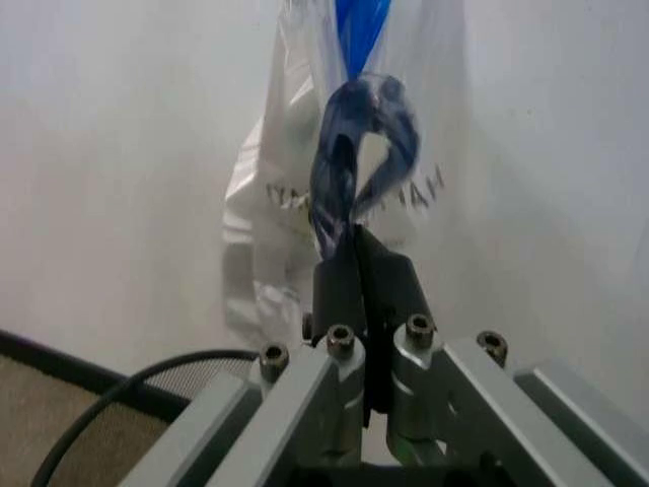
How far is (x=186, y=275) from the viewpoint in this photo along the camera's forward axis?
1.872 feet

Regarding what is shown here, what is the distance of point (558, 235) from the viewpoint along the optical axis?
16.07 inches

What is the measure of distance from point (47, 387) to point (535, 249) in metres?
0.916

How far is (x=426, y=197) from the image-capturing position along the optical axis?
1.460ft

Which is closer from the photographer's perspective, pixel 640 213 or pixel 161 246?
pixel 640 213

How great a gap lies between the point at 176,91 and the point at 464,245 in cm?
47.2

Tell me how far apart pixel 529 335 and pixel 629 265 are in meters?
0.125

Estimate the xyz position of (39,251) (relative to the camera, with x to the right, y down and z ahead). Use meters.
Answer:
(-0.583, 0.007, 0.676)

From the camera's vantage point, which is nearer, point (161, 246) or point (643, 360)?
point (643, 360)

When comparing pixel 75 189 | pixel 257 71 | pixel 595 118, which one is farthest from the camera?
pixel 75 189

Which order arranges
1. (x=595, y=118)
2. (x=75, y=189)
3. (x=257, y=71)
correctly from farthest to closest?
(x=75, y=189) → (x=257, y=71) → (x=595, y=118)

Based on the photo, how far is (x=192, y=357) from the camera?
1.927ft

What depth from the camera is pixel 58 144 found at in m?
0.617

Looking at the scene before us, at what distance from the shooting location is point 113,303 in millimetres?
631

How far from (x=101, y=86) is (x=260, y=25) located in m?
0.310

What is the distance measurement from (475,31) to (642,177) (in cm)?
22.9

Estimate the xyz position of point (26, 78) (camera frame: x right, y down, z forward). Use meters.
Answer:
(-0.553, -0.237, 0.616)

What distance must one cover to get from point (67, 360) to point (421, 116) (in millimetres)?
782

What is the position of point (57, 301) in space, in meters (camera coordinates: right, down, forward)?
(-0.549, 0.087, 0.681)

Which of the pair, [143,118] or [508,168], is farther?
[143,118]

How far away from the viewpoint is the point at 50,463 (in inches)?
21.85

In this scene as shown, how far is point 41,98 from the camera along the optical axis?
2.012 feet

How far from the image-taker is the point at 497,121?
1.339 ft
